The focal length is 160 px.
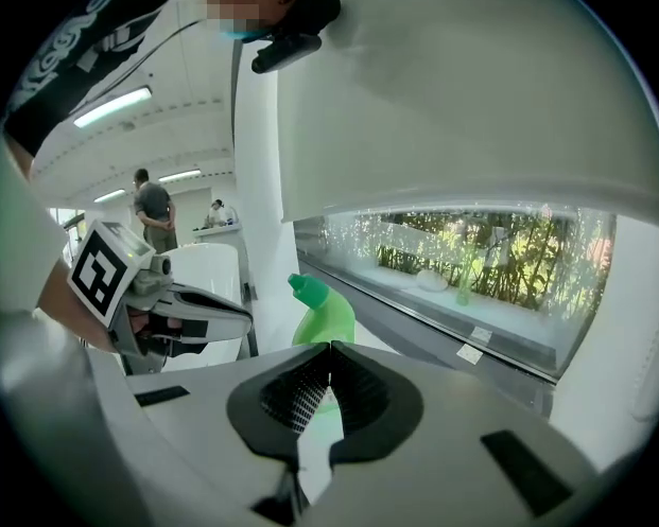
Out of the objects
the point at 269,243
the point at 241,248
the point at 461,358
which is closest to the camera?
the point at 461,358

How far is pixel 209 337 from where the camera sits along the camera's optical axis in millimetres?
135

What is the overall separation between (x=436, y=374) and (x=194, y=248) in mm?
1147

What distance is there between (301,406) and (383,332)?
356mm

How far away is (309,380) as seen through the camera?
0.075 metres

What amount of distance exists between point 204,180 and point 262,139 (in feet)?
18.480

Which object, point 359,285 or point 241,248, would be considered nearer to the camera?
point 359,285

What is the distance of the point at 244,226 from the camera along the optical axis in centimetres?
58.5

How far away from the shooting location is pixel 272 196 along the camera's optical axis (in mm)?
595

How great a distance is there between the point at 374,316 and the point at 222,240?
1.541 m

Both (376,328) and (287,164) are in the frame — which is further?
(287,164)

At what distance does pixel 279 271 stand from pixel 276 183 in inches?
14.54

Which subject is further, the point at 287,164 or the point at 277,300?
the point at 277,300

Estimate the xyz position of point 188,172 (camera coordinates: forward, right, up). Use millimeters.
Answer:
(3352, -4102, 2648)

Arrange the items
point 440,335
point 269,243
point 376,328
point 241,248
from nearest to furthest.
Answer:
1. point 440,335
2. point 376,328
3. point 269,243
4. point 241,248

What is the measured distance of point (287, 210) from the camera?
582 mm

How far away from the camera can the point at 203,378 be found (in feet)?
0.156

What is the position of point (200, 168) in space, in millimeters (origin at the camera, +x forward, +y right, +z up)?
(3504, -3801, 2803)

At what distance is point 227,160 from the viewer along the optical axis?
11.915 feet

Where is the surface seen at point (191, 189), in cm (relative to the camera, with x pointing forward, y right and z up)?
(392.8, -445.6, 239.4)

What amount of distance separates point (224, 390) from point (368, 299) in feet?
1.597

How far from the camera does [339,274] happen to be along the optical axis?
732 mm

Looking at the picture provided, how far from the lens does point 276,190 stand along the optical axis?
59.4cm
